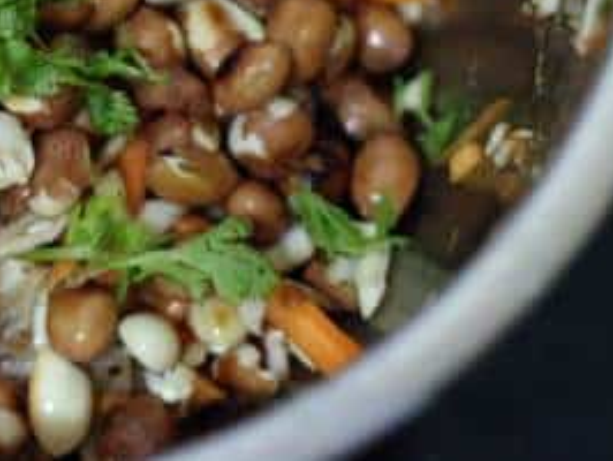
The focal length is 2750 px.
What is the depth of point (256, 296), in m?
0.43
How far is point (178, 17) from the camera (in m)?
0.45
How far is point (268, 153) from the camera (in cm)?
44.2
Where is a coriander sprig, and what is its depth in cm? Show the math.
Pixel: (157, 257)
Endpoints: (26, 254), (277, 275)
Size in pixels = sqrt((277 - 26)^2 + (275 - 254)^2) = 252 px
Physical size ≈ 3.9 cm
Depth = focal length * physical size / size in pixels = 2750 * 3.9 / 252 = 42.6 cm
